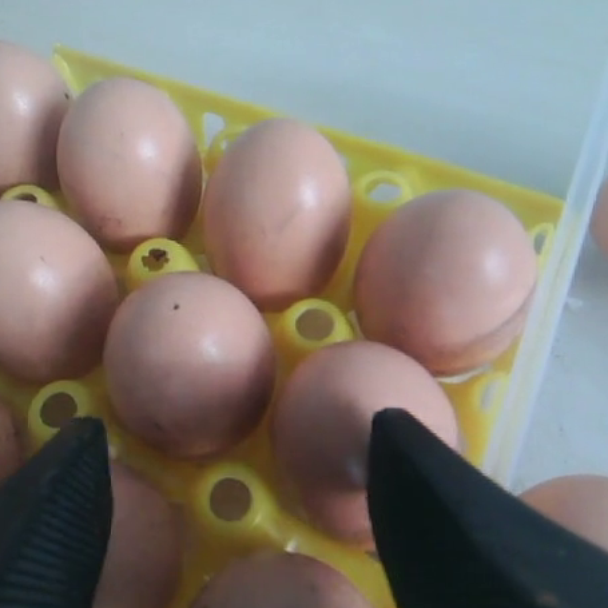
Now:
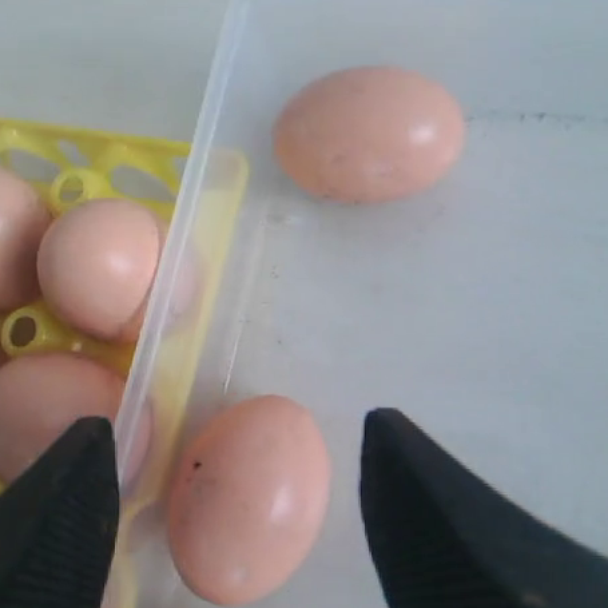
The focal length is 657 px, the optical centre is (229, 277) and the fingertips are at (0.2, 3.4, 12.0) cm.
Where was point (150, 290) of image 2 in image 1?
[527, 305]
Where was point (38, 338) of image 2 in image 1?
[334, 336]
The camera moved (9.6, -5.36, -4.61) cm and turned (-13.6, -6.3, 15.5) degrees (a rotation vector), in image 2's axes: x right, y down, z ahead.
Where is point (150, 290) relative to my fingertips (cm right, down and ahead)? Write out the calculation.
Same point in image 1: (527, 305)
Lens distortion: small
Without the rotation = (527, 305) rotated by (13.6, 6.3, -15.5) degrees = (605, 46)
Disparity in x = 605 - 150 = 455 px
Pixels from centre = 605 - 229 = 376 px
Depth = (focal length · move right - pixels from centre · move ahead) / disparity = (657 · 9.6 - 376 · (-4.61)) / 455 = (6307.2 - (-1733.36)) / 455 = 8040.56 / 455 = 17.7 cm
Right of the camera = (x - centre x) · depth / focal length = (150 - 229) · 17.7 / 657 = -2.1 cm
Down from the camera = (y - centre y) · depth / focal length = (290 - 277) · 17.7 / 657 = 0.4 cm
From the fingertips = (right, down, depth) - fingertips = (-2.1, 0.4, 17.7) - (0.2, 3.4, 12.0) = (-2.3, -3.0, 5.7) cm
If I closed now, would that point be between the fingertips? no
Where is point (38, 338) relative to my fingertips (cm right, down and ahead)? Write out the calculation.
Same point in image 1: (334, 336)
Lens distortion: small
Without the rotation = (334, 336) rotated by (13.6, 6.3, -15.5) degrees = (402, 139)
Disparity in x = 402 - 38 = 364 px
Pixels from centre = 402 - 229 = 173 px
Depth = (focal length · move right - pixels from centre · move ahead) / disparity = (657 · 9.6 - 173 · (-4.61)) / 364 = (6307.2 - (-797.53)) / 364 = 7104.73 / 364 = 19.5 cm
Right of the camera = (x - centre x) · depth / focal length = (38 - 229) · 19.5 / 657 = -5.7 cm
Down from the camera = (y - centre y) · depth / focal length = (338 - 277) · 19.5 / 657 = 1.8 cm
From the fingertips = (right, down, depth) - fingertips = (-5.7, 1.8, 19.5) - (0.2, 3.4, 12.0) = (-5.9, -1.6, 7.5) cm
If I closed now, would that point be between the fingertips? no
